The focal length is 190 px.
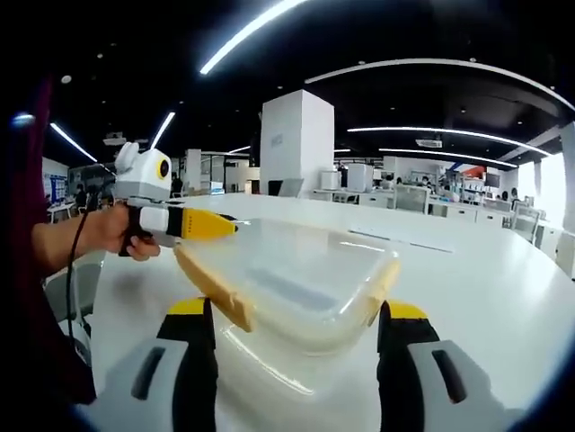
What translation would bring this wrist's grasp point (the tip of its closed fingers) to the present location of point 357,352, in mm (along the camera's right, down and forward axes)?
(40, 60, 2)

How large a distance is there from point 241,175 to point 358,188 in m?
3.912

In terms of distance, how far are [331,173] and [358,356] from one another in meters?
2.947

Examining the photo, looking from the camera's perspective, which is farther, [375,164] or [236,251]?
[375,164]

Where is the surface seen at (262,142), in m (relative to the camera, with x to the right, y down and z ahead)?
(-0.712, -1.548, 3.574)

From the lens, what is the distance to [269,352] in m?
0.133

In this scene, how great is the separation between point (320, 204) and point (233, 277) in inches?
39.21

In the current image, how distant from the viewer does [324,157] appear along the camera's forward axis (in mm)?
3483

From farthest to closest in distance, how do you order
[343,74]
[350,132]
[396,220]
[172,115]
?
[350,132] > [172,115] > [343,74] > [396,220]

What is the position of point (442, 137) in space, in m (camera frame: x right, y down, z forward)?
(4.377, -2.493, 4.126)

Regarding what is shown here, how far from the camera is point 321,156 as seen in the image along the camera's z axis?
3398 mm

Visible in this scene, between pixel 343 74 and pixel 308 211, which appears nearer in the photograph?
pixel 308 211

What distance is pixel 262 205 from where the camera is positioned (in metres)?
1.023

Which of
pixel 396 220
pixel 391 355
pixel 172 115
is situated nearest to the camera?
pixel 391 355

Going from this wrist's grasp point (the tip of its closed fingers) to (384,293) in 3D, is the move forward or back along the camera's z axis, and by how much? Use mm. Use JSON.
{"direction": "back", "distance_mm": 32}

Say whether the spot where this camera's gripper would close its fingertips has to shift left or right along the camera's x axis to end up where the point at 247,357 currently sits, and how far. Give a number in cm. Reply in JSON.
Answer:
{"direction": "left", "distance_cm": 5.3}

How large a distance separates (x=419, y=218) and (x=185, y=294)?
0.898 m

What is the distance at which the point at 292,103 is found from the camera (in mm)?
3010

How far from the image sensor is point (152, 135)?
4246mm

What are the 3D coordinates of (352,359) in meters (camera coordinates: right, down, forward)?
(0.045, 0.117, 0.122)

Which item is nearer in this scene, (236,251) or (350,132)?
(236,251)

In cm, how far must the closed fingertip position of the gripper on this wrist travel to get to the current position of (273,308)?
5.2

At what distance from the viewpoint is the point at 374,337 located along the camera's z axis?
0.146 meters

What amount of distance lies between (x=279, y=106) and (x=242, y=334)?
3.812 metres

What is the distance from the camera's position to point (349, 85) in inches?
110.55

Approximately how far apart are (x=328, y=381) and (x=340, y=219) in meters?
0.619

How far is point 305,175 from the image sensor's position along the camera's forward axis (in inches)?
123.61
